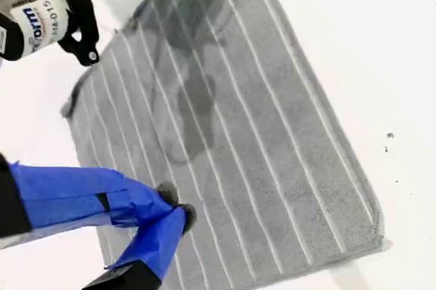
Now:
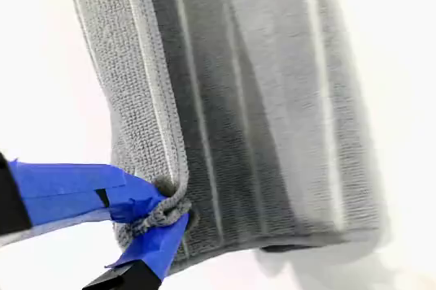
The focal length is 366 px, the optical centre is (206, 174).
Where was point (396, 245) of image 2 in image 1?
out of view
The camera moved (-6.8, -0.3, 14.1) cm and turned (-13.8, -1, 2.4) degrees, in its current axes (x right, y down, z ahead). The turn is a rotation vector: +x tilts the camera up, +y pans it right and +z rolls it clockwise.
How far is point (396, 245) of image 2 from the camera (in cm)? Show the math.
Match in image 1: out of view, so can't triangulate
Depth ≈ 17.3 cm
